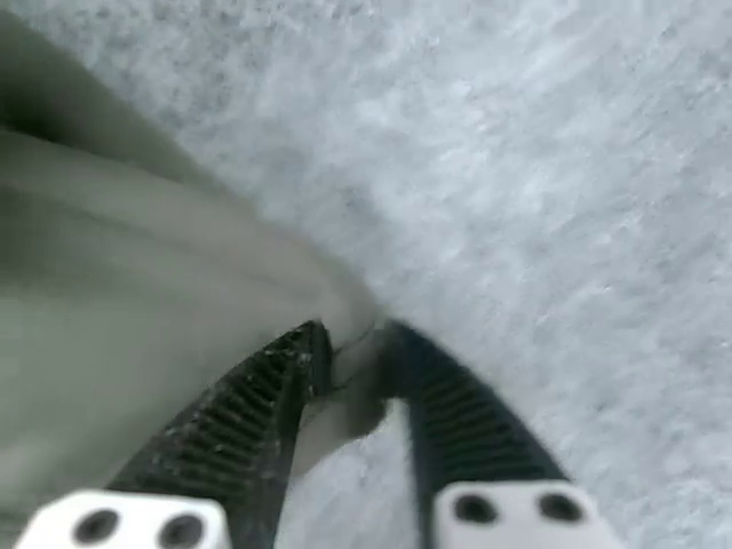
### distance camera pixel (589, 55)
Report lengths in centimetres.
~12.9 centimetres

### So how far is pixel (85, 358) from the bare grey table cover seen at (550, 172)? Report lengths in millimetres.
~133 millimetres

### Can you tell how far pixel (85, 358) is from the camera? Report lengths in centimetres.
~13.9 centimetres

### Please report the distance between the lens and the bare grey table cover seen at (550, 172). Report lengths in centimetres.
~13.9 centimetres

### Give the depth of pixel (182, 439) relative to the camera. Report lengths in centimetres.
~9.0 centimetres

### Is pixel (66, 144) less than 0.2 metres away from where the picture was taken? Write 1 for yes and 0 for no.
1

